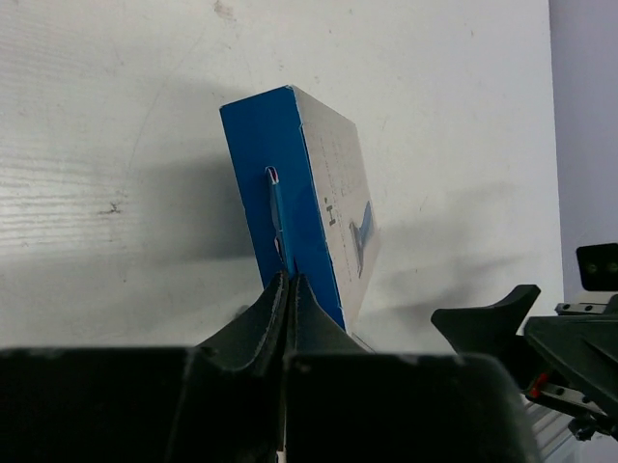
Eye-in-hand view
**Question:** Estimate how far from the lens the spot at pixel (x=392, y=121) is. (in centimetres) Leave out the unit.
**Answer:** 39.6

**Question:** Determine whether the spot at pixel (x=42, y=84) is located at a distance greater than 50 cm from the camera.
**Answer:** No.

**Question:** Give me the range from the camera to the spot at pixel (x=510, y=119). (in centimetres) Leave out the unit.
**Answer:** 55.3

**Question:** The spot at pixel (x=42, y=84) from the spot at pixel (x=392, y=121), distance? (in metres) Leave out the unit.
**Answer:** 0.303

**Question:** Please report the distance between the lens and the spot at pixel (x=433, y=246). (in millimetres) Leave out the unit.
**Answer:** 431

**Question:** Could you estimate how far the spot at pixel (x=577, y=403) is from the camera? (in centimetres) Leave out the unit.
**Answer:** 26.4

